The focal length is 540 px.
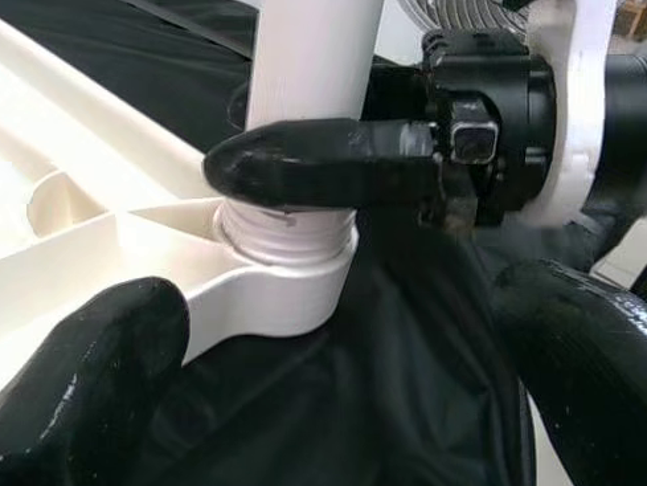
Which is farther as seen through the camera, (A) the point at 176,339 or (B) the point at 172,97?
(B) the point at 172,97

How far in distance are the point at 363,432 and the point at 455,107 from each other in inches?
3.96

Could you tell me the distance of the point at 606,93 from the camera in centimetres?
14.9

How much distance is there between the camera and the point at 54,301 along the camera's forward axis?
151 mm

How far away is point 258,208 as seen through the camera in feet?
0.541

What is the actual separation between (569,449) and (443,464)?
97 millimetres

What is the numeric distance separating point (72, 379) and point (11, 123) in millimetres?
206

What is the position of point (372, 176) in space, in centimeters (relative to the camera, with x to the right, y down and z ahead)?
(1.3, -1.8, 14.9)

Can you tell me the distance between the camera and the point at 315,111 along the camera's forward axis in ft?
0.511

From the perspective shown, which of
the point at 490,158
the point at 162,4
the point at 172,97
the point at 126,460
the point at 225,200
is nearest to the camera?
the point at 126,460

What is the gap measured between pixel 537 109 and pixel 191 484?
0.139m

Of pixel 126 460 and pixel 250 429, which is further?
pixel 250 429

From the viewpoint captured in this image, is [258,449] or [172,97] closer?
[258,449]

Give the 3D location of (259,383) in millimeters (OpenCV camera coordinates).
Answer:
(-21, 46, 178)

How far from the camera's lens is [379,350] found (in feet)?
0.647

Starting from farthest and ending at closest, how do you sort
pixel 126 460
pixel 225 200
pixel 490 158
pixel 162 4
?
pixel 162 4 > pixel 225 200 > pixel 490 158 > pixel 126 460

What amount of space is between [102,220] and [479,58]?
0.119 meters

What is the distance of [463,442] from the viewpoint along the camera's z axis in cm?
17.9

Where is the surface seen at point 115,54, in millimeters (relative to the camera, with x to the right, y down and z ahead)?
(-136, -123, 340)

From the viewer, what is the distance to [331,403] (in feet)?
0.576

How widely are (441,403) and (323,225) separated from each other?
0.073m

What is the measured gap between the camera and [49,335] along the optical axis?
0.241 ft

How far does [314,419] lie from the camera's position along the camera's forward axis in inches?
6.67
